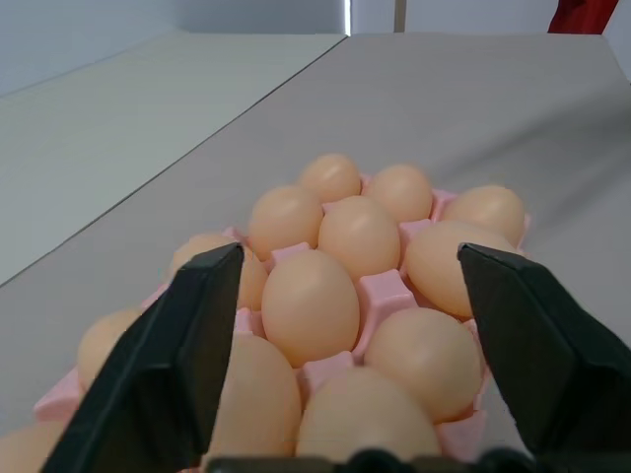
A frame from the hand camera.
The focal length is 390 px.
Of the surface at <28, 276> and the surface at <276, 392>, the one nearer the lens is the surface at <276, 392>.
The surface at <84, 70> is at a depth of 25.7 in.
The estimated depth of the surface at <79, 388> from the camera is 5.4 in.
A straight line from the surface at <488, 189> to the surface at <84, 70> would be 28.0 in long.
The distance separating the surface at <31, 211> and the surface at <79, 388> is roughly 8.9 in.
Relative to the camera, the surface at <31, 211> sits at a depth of 11.8 in.
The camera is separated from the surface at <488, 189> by 7.9 in.
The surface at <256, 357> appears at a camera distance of 5.0 in.
